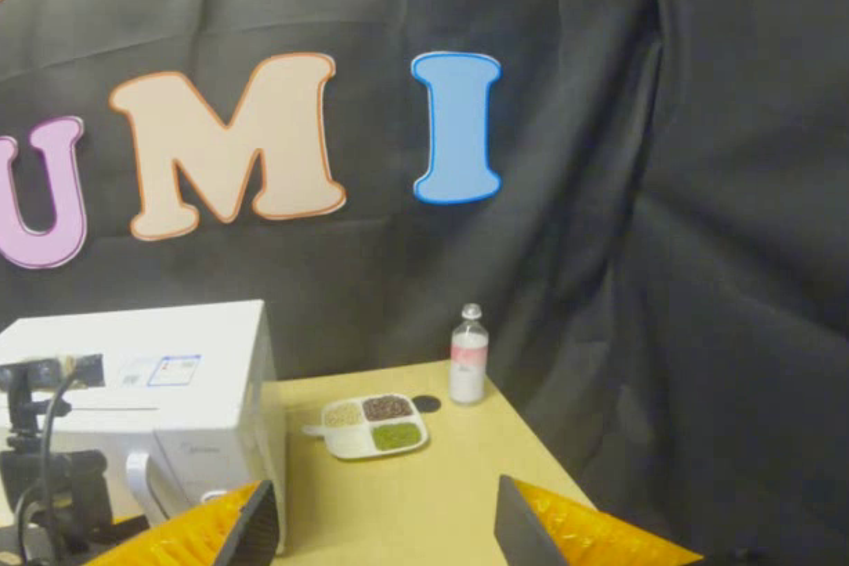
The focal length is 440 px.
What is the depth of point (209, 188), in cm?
65.8
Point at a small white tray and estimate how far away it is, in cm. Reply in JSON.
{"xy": [347, 439], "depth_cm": 64.4}
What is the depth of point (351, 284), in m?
0.783
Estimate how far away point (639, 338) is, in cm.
83.7
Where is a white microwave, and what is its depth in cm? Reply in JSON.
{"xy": [181, 418], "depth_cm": 34.4}
